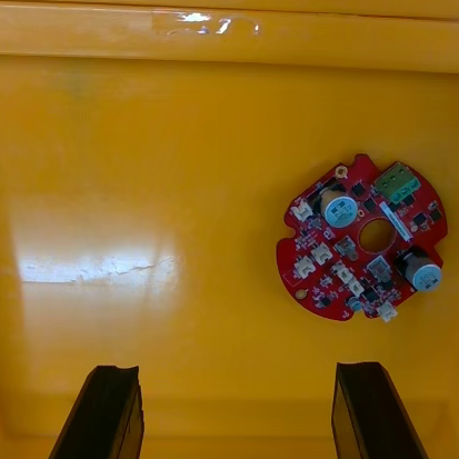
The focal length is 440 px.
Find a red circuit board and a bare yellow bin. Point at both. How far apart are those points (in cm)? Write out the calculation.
Red circuit board: pixel (422, 218), depth ≈ 22.5 cm
Bare yellow bin: pixel (109, 109), depth ≈ 20.2 cm
Offset across the image ≈ 16.4 cm
Depth offset = 22.5 - 20.2 = 2.3 cm
Total distance = √(offset across the image² + depth offset²) = √(16.4² + 2.3²) = 16.6 cm
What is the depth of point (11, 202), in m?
0.222
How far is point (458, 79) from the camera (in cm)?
19.8
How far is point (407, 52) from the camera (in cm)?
13.0
